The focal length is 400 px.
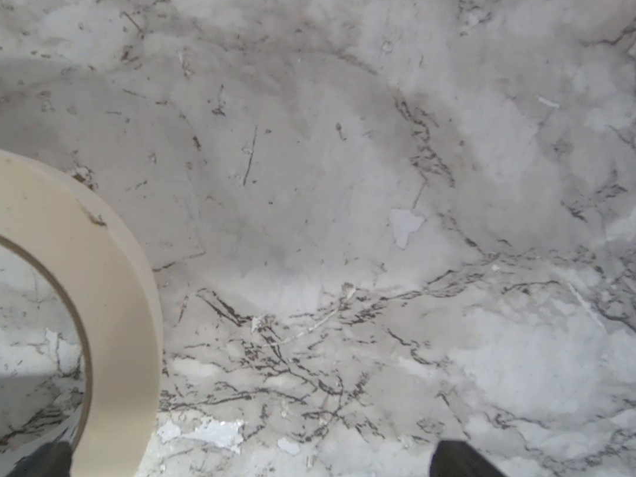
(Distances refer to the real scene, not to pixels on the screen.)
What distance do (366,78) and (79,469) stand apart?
15.2cm

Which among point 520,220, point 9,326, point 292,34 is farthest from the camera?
point 520,220

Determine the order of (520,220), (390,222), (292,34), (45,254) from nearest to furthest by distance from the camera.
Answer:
(45,254), (292,34), (390,222), (520,220)

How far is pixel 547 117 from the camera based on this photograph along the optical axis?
0.190 m

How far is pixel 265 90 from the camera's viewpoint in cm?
14.2

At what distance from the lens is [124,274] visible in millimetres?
96

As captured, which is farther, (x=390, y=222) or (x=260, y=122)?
(x=390, y=222)

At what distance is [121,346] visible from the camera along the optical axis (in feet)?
0.317

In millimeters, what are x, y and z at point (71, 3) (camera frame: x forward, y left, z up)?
(115, 79, 71)

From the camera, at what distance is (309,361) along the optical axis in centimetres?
15.7

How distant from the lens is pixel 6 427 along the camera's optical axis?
0.116m

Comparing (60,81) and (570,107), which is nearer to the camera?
(60,81)

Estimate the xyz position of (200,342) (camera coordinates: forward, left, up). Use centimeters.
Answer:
(14.0, 4.4, -3.6)

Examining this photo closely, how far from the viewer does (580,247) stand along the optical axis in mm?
203

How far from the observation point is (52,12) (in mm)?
113

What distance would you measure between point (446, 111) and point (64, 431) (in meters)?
0.177

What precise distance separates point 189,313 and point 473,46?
147 millimetres

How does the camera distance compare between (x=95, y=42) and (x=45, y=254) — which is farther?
(x=95, y=42)

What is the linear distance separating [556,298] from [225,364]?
0.149 m

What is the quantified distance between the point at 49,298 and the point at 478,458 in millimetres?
128

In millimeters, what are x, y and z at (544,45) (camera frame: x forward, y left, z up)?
(186, -90, 74)

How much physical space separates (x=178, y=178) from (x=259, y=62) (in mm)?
48

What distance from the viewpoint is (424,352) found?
0.177m
